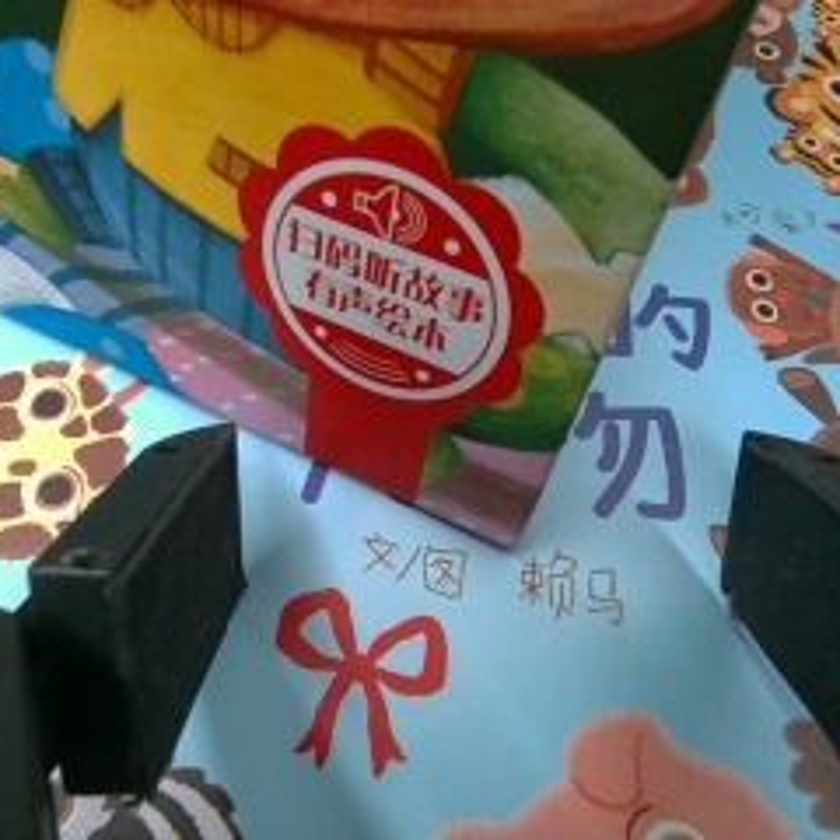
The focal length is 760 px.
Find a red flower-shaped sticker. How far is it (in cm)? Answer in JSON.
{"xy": [390, 288], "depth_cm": 7.5}
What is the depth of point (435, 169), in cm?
7.1
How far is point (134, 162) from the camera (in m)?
0.088
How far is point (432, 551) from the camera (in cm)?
10.8
